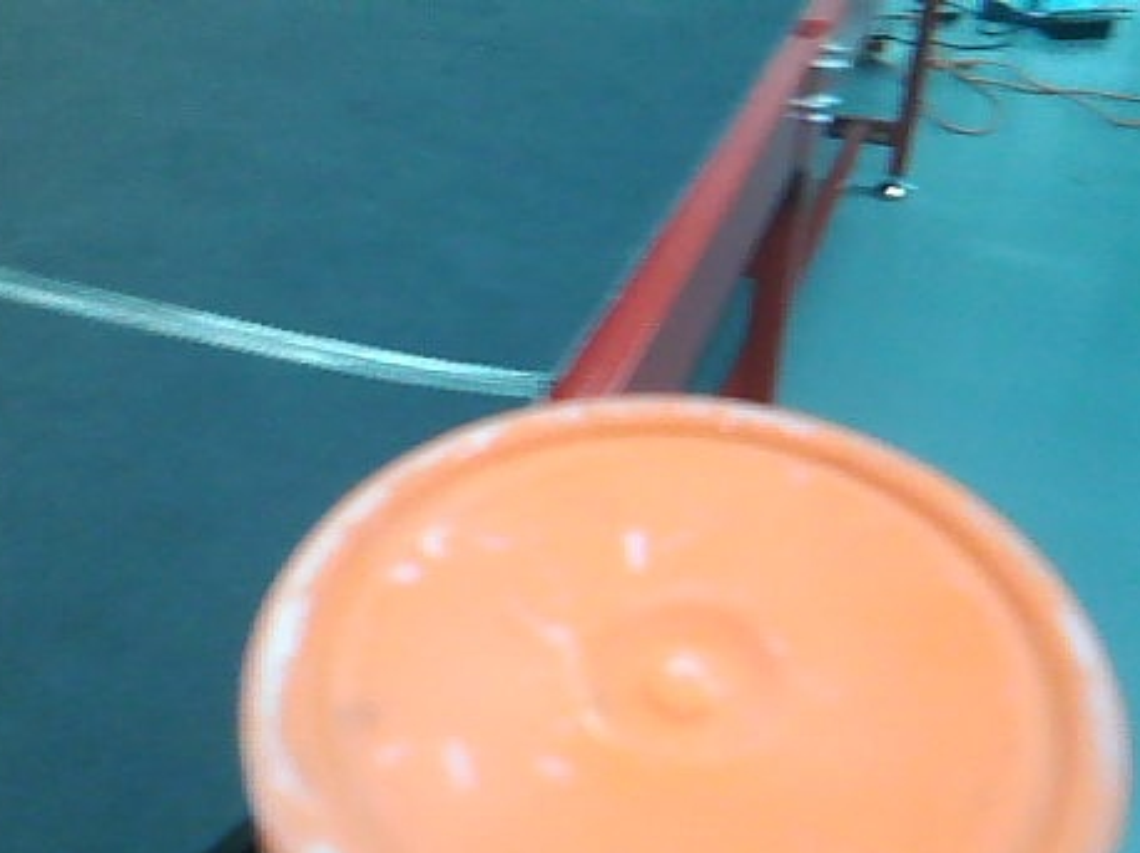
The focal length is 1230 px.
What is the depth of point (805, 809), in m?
0.07
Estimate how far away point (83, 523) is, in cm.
58.4
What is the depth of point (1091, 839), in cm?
7.2
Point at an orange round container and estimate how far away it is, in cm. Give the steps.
Position in the image: (685, 744)
Edges: (252, 795), (1123, 795)
Size in pixels = 1123 - 252 = 871 px
Real size ~ 5.2 cm
Depth = focal length * real size / size in pixels = 1230 * 5.2 / 871 = 7.3 cm
